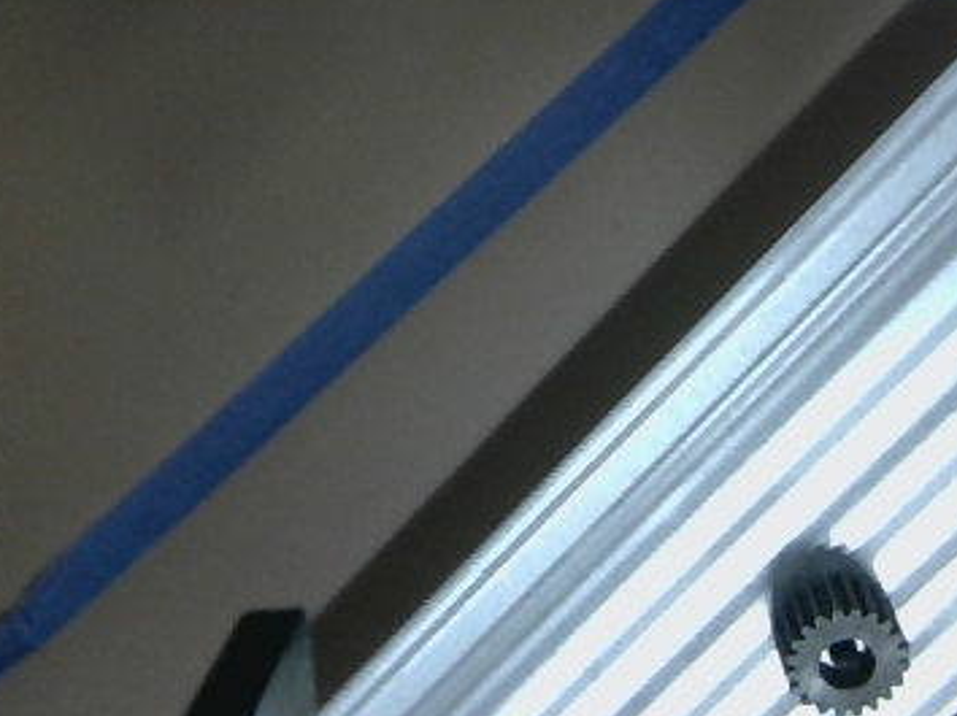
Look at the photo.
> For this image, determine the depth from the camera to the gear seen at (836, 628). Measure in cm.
21.5 cm
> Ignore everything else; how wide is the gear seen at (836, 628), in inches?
0.8 in
